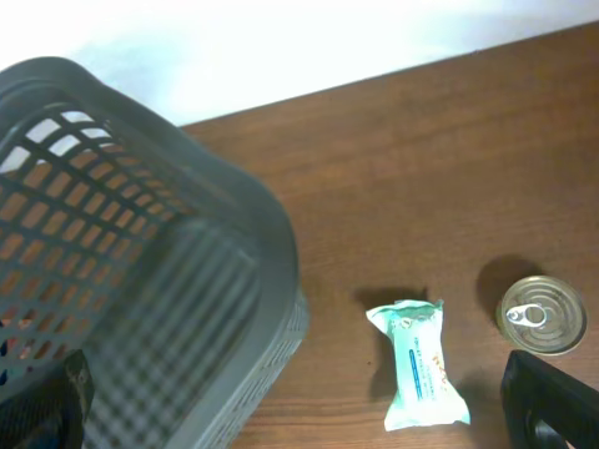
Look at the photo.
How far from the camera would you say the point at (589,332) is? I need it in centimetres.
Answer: 40
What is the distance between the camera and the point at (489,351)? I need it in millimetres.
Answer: 421
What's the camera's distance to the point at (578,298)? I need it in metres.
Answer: 0.39
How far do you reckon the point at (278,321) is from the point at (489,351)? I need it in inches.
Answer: 12
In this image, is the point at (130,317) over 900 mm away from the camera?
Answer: no
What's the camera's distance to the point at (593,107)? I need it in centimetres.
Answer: 46
